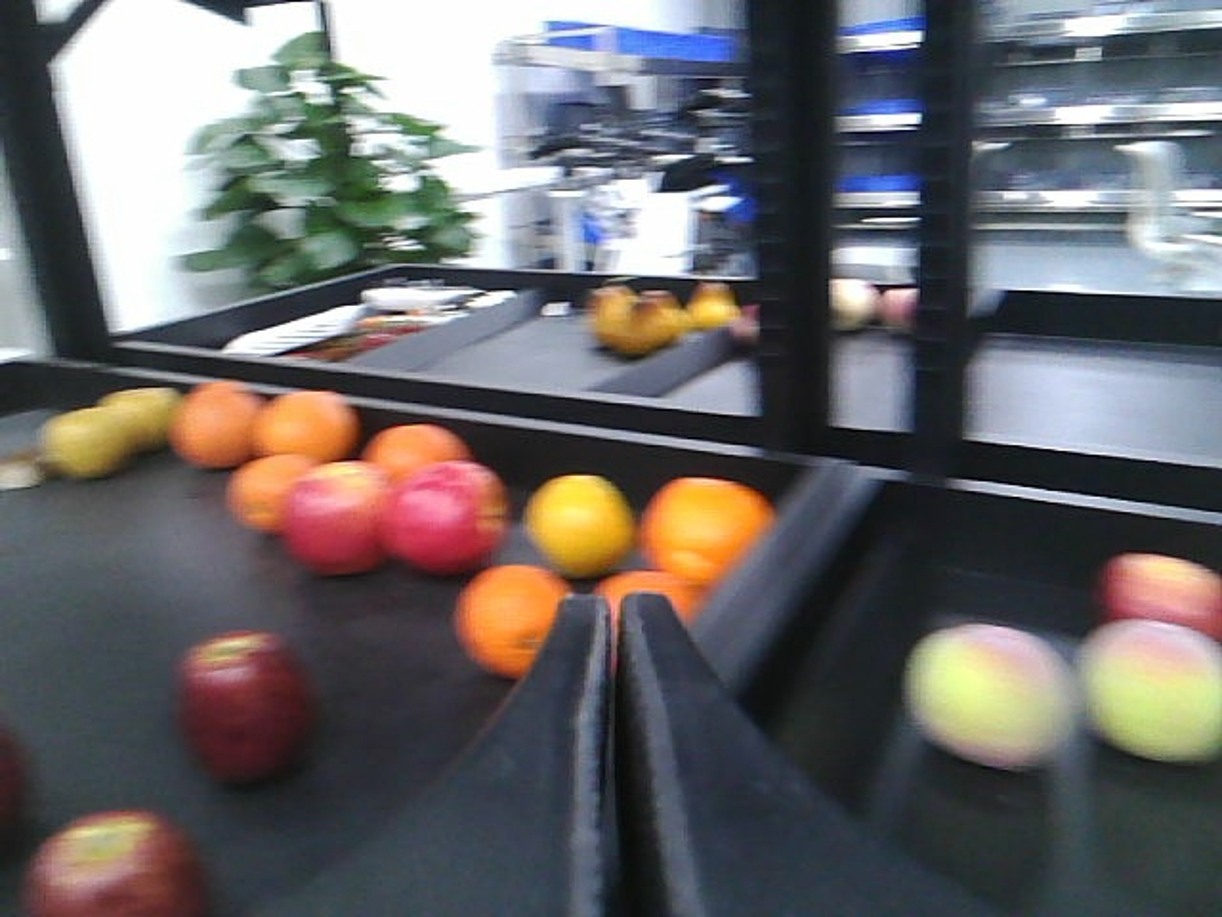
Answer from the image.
To swap the peach and the dark red apple, which way should someone at the camera slide the dark red apple, left or right? Return JSON.

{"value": "right"}

If a curtain were drawn across the photo starting from the left edge, would the dark red apple be hidden before the centre is? Return JSON.

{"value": "yes"}

In a left-to-right scan of the image, is the peach met after or before the midpoint? Return JSON.

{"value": "after"}

If you swept your gaze across the photo from one side edge to the other, which edge, right or left, should you start from to reach the black tray seen at (125, 568) as early as possible? Return JSON.

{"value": "left"}

